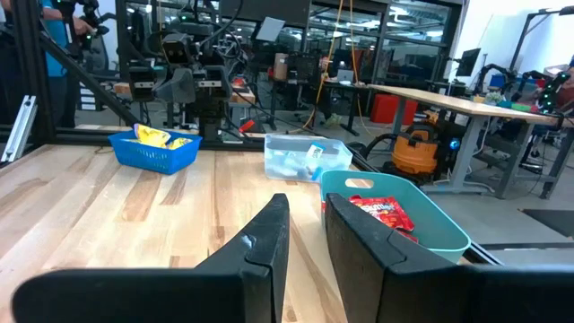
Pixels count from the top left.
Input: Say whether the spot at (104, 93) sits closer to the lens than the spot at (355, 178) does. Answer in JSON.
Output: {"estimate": false}
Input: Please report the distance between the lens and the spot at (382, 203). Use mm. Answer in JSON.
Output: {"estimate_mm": 457}
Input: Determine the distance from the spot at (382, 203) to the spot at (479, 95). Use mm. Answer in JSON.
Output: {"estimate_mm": 3753}
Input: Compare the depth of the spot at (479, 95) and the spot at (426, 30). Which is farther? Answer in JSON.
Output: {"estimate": "spot at (426, 30)"}
